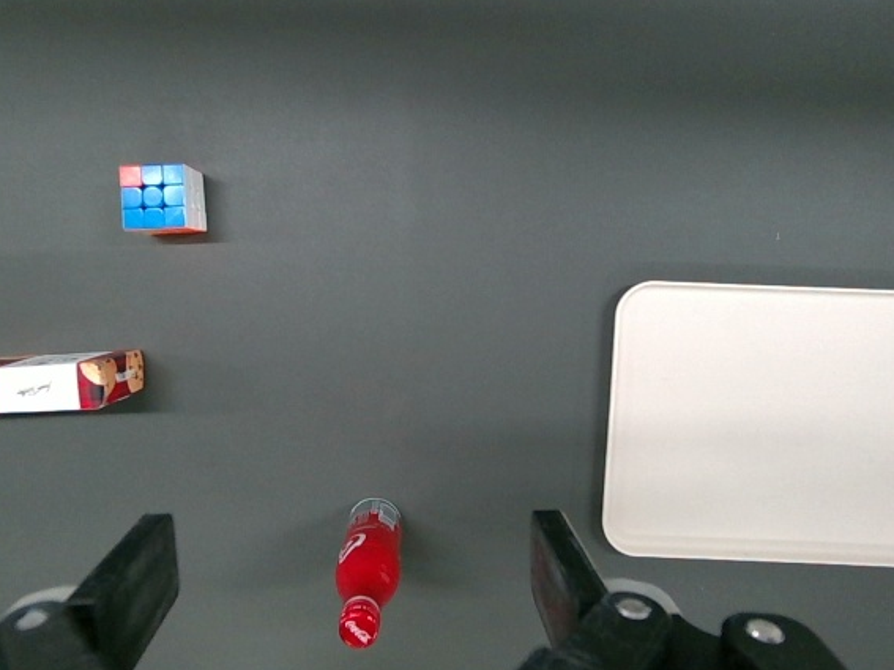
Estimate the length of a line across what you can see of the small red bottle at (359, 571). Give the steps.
Physical size: about 5.0 cm
Opposite edges: (335, 567), (399, 579)
Size in the image = sqrt((399 - 335)^2 + (579 - 567)^2) = 65 px
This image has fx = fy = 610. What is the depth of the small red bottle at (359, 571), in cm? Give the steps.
Distance = focal length * physical size / size in the image = 610 * 5.0 / 65 = 46.9 cm
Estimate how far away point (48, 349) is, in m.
0.59
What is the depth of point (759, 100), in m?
0.57
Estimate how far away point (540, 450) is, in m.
0.59
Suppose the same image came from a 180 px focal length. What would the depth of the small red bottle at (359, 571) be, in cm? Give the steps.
Distance = focal length * physical size / size in the image = 180 * 5.0 / 65 = 13.8 cm
